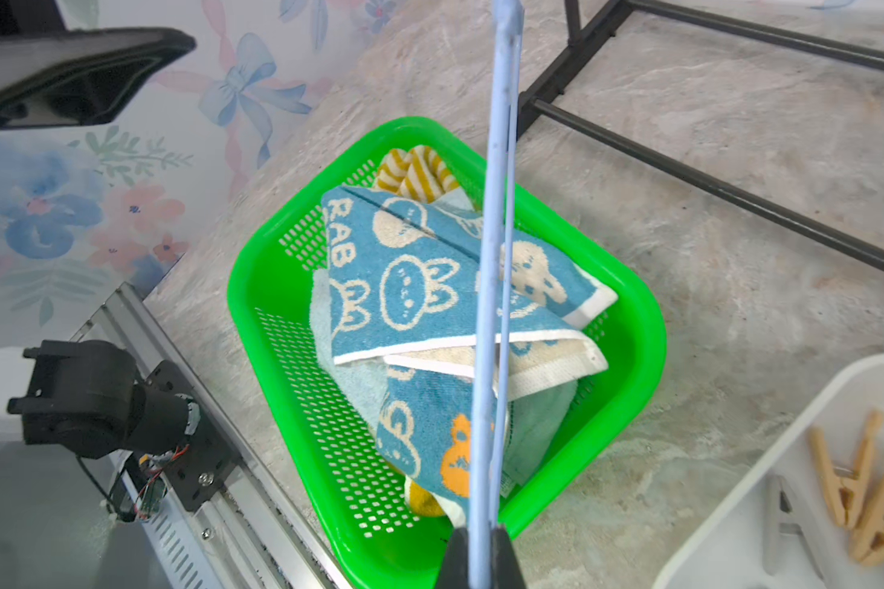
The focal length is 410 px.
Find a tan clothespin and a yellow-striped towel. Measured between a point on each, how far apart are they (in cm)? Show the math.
Tan clothespin: at (879, 542), depth ≈ 25.5 cm
Yellow-striped towel: at (416, 174), depth ≈ 40.1 cm
Gap across the image ≈ 41.3 cm
Depth gap = 40.1 - 25.5 = 14.6 cm
Total distance = √(gap across the image² + depth gap²) = √(41.3² + 14.6²) = 43.8 cm
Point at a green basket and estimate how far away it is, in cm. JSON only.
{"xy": [388, 544], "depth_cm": 28.1}
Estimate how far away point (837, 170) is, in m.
0.369
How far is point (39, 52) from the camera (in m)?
0.128
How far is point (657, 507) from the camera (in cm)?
30.3
